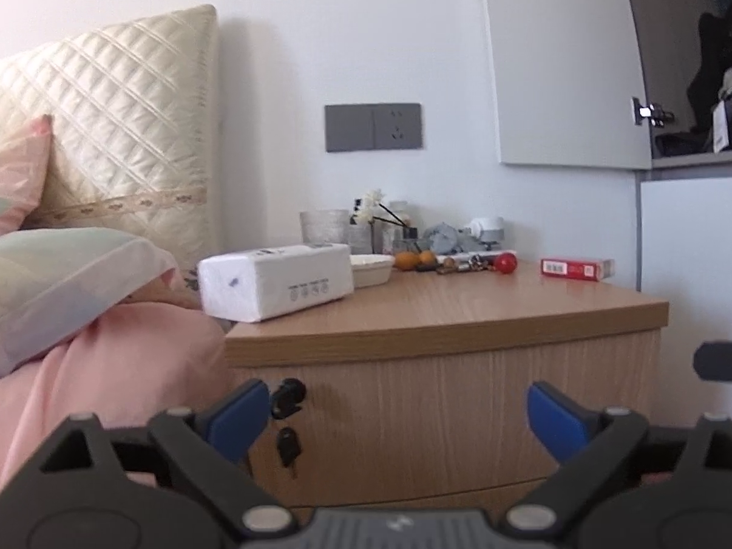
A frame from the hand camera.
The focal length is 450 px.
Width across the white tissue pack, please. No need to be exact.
6 centimetres
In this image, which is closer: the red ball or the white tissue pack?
The closer one is the white tissue pack.
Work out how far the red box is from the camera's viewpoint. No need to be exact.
Looks like 56 centimetres.
